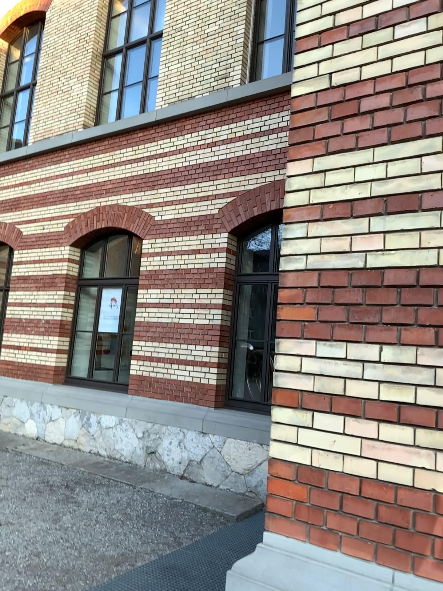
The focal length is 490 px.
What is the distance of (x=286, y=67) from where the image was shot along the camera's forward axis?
2.28 meters

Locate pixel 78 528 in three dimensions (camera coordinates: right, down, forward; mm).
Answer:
(-1206, 2031, 4160)

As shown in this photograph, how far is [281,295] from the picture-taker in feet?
6.87

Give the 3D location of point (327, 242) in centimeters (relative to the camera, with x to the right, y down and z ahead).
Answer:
(44, -19, 200)

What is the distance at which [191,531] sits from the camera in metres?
4.42

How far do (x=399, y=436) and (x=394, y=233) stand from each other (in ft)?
2.42

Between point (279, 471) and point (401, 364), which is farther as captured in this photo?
point (279, 471)

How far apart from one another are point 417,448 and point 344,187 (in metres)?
1.03

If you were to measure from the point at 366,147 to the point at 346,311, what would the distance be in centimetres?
66

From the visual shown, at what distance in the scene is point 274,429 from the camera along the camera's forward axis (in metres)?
2.02

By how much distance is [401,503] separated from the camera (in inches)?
66.6

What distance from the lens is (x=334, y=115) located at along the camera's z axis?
6.80ft

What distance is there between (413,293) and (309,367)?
1.62 feet

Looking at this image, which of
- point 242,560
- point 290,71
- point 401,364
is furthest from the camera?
point 290,71

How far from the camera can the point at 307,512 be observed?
6.18 ft

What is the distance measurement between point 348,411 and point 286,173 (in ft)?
3.46

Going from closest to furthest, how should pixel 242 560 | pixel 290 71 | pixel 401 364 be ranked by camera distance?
pixel 401 364 → pixel 242 560 → pixel 290 71

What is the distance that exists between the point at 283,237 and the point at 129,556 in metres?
3.27

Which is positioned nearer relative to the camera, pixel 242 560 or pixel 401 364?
pixel 401 364

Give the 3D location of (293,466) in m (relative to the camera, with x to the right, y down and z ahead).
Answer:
(0.29, 0.70, 1.94)

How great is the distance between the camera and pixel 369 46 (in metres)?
2.04

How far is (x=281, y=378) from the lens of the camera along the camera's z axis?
2.03 metres

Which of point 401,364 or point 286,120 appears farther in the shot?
point 286,120
